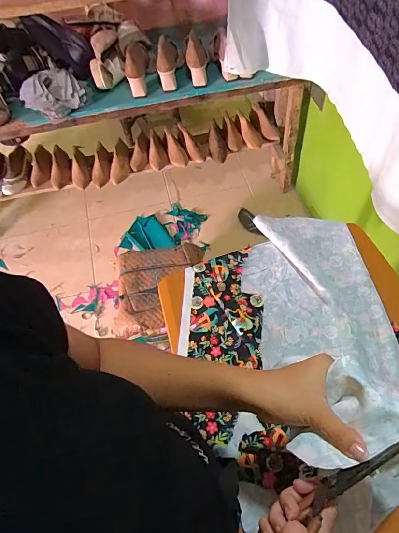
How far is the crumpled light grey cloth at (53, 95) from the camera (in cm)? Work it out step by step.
Edge pixels: (27, 109), (72, 74)
Actual span ≈ 17.9 cm
Span in pixels = sqrt((72 - 27)^2 + (109 - 74)^2) = 57 px
Focal length ≈ 350 px
Depth = focal length * actual span / span in pixels = 350 * 17.9 / 57 = 109.9 cm
